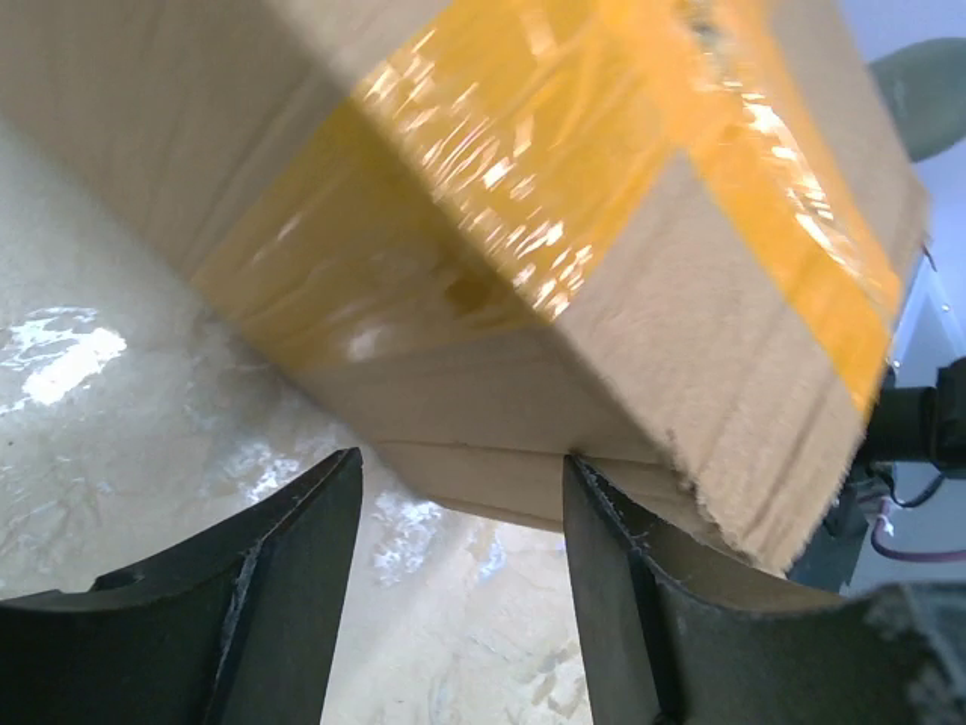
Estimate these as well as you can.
Measured at the fingertips, my distance to the box @ (498, 228) is 7 cm.
